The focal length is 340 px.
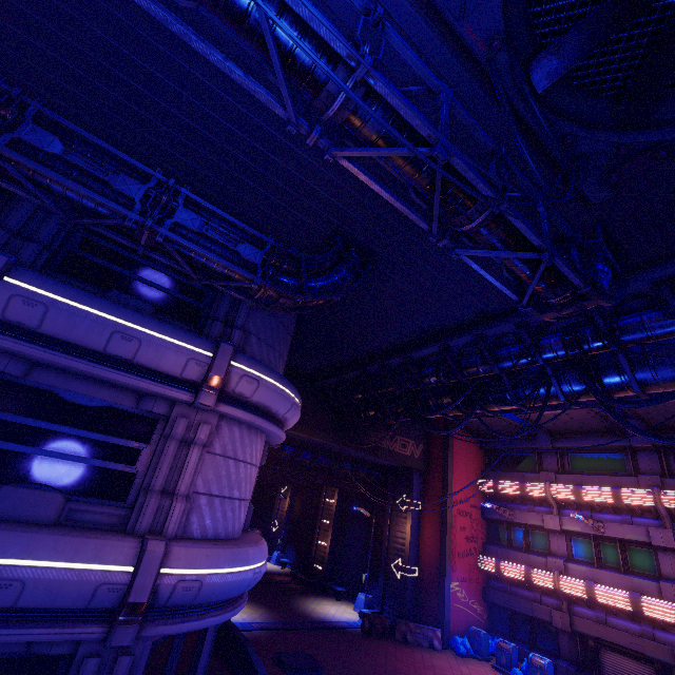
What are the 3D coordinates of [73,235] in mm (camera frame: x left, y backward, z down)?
(6788, -8672, -2615)

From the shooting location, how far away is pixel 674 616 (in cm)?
1481

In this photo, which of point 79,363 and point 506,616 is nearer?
point 79,363

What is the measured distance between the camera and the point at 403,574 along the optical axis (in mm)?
21500

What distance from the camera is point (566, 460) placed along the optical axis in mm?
21328

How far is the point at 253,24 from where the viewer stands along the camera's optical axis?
11.0 ft

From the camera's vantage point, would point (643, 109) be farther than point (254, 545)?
No

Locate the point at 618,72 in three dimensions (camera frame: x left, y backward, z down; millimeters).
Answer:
(-3953, -4746, -3730)

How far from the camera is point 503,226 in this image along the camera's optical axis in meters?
5.08

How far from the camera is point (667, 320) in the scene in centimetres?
868

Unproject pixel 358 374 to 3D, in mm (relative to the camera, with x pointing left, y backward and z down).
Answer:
(-1097, -18000, 1997)

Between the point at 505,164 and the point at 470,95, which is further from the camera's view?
the point at 470,95

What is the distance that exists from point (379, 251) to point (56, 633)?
10.7 meters

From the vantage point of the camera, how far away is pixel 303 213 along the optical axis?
8922mm

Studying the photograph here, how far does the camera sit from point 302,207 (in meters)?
8.73

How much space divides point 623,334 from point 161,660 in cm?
1455

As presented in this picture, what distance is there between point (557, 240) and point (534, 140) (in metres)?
3.71

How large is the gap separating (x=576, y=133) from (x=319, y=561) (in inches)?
1285

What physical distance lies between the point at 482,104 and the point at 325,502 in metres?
31.8

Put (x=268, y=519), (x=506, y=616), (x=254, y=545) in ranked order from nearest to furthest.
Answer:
(x=254, y=545)
(x=506, y=616)
(x=268, y=519)

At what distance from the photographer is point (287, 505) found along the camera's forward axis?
35531mm

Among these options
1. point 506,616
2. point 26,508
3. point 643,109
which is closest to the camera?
point 643,109

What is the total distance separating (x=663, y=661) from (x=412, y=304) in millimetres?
19714
